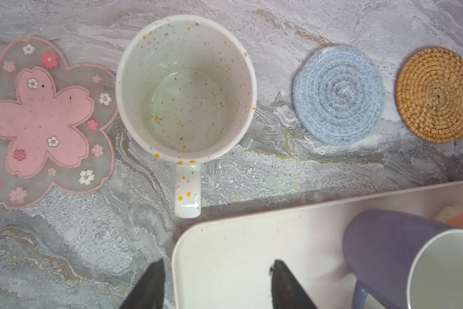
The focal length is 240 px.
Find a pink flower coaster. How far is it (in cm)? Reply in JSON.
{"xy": [33, 119], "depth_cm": 23.6}
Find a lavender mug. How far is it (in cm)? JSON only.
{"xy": [427, 267], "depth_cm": 24.5}
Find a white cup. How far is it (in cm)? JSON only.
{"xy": [186, 82], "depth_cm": 23.9}
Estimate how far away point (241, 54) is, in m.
0.159
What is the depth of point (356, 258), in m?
0.243
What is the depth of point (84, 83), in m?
0.244
